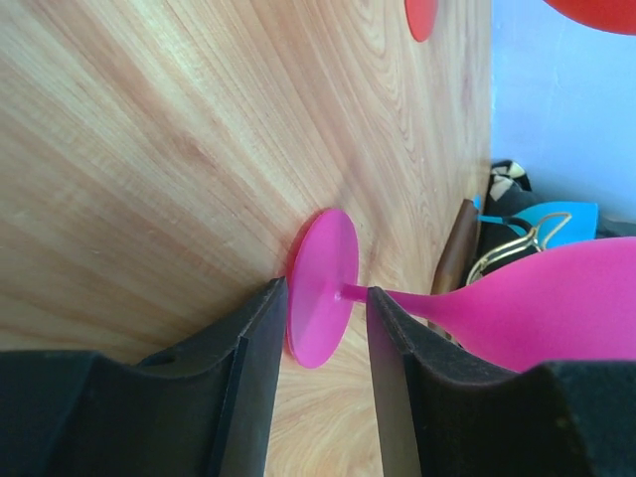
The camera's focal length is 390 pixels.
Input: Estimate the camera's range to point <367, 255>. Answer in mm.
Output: ~235 millimeters.
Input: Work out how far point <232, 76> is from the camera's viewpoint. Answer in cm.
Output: ~11.3 centimeters.
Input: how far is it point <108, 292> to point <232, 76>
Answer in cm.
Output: ~6.9 centimeters.
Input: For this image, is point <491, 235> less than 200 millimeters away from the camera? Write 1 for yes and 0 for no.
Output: 0
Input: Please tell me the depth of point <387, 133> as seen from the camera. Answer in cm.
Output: ~23.3 centimeters.
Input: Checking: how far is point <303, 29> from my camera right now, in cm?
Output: ~14.1 centimeters.
